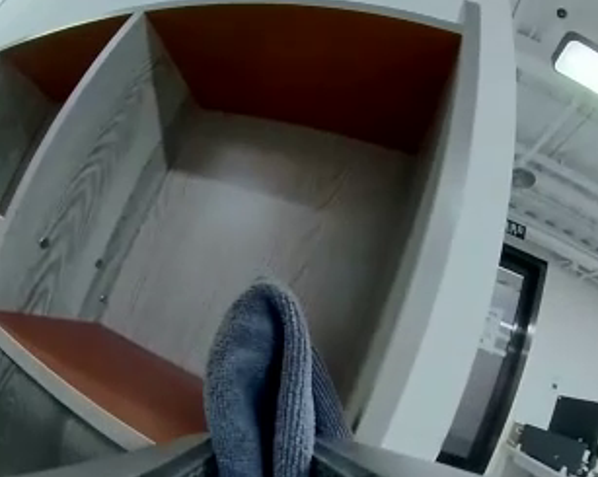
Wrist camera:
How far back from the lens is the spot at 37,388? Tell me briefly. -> Maybe 18.5cm.
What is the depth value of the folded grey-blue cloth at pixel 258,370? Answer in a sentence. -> I'd estimate 8.8cm.
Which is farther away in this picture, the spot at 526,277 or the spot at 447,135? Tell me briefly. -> The spot at 526,277.
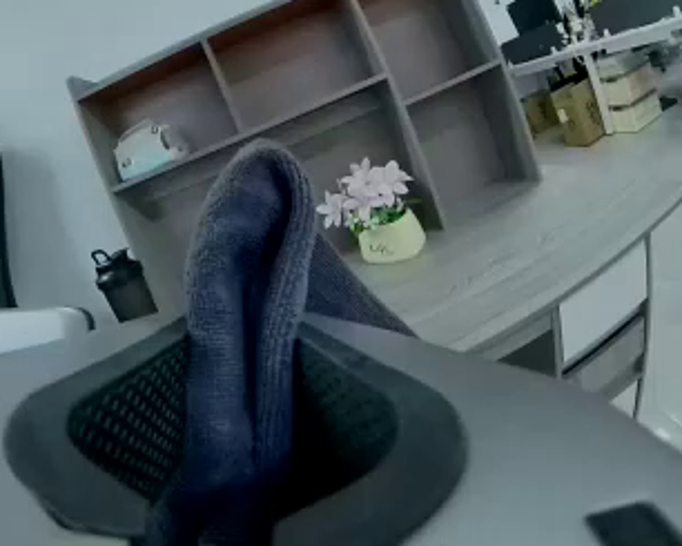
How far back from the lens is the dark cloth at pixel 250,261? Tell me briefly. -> Maybe 9.7cm.
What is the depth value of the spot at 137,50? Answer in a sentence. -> I'd estimate 55.2cm.
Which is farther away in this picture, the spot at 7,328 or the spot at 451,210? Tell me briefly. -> The spot at 451,210.
